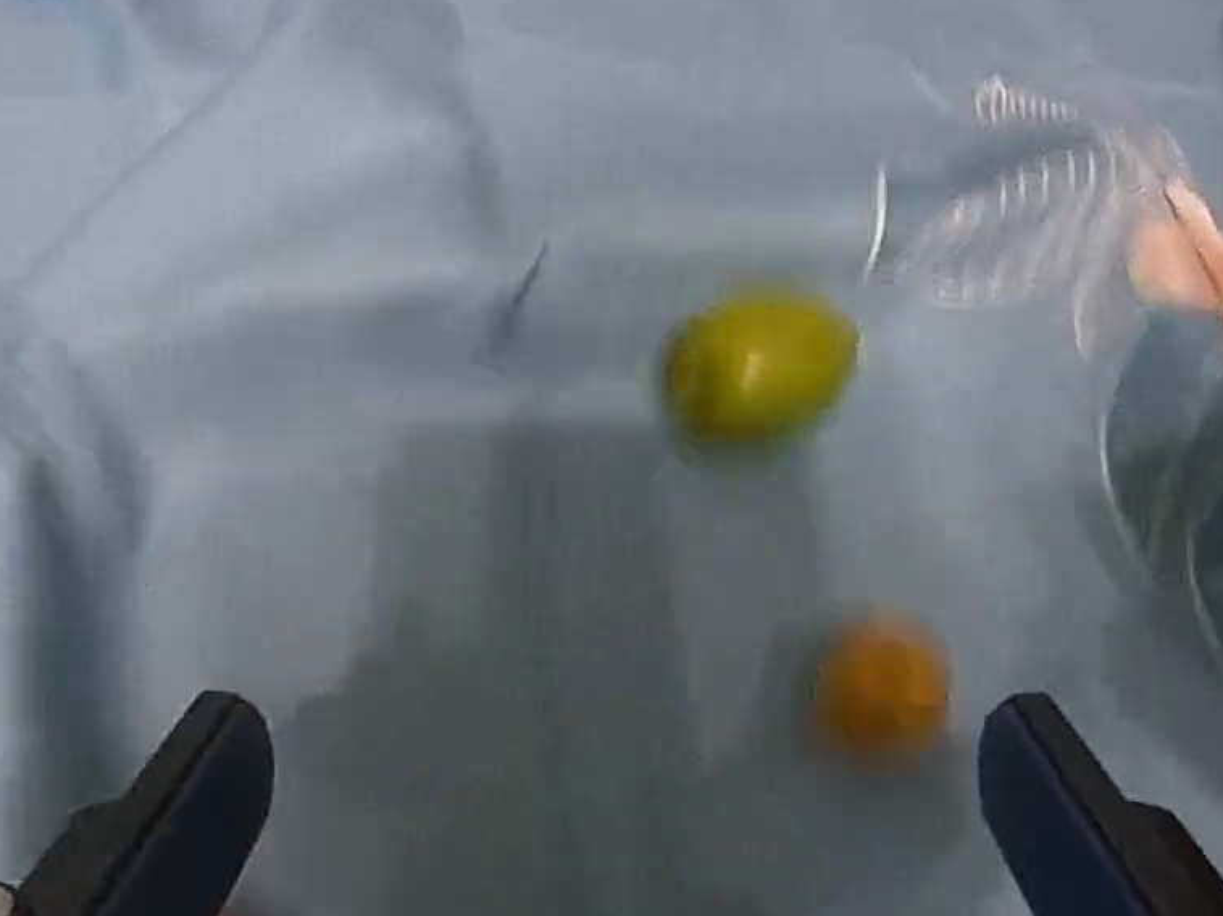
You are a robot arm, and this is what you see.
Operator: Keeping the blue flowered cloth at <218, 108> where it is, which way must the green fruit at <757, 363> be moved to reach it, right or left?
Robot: Left
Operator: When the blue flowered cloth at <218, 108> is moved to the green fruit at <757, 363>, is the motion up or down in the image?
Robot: Down
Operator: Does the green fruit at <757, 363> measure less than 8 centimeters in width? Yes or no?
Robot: Yes
